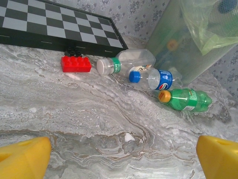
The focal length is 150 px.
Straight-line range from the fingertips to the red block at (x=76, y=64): twenty-eight centimetres.
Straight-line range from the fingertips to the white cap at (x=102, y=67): twenty-seven centimetres.
